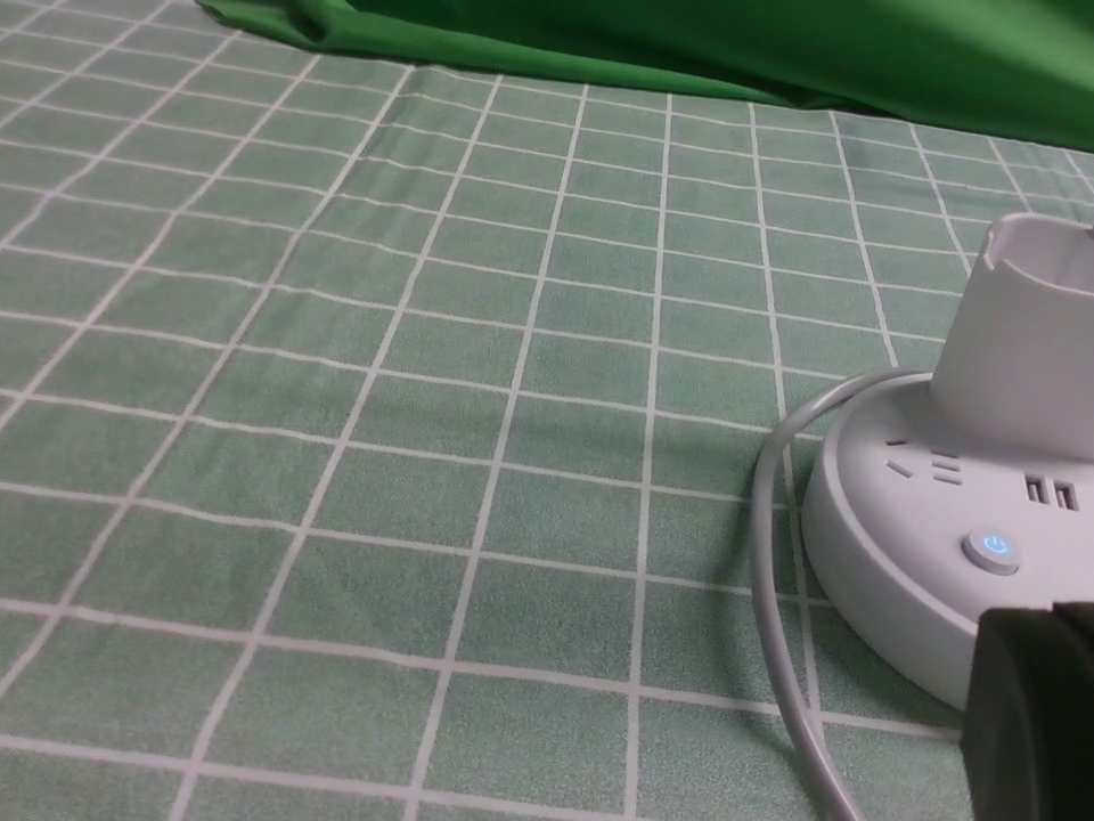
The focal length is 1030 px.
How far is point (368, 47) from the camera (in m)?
0.583
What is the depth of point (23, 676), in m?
0.246
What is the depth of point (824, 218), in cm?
51.0
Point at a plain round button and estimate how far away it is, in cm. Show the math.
Pixel: (992, 549)
Endpoints: (965, 537), (1019, 564)
Span in pixels = sqrt((1019 - 965)^2 + (564 - 537)^2) = 60 px
Actual span: about 1.5 cm
Depth = focal length * actual span / span in pixels = 1030 * 1.5 / 60 = 25.8 cm
